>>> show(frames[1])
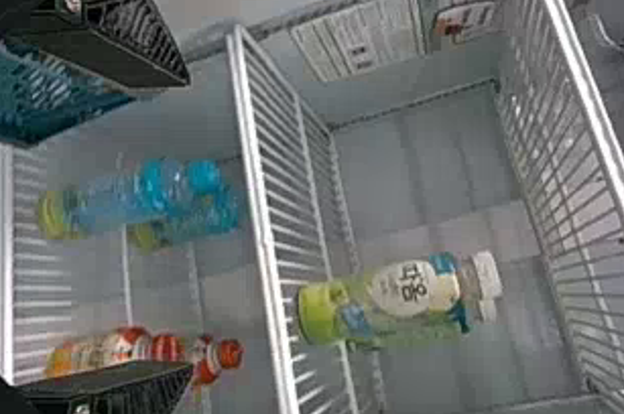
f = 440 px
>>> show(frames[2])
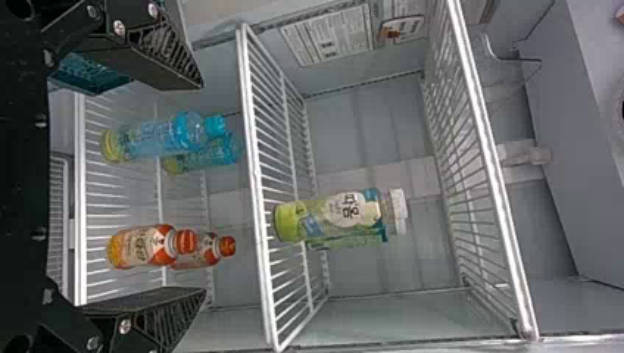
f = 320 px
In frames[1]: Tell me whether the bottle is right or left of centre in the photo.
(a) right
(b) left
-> b
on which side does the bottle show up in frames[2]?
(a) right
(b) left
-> b
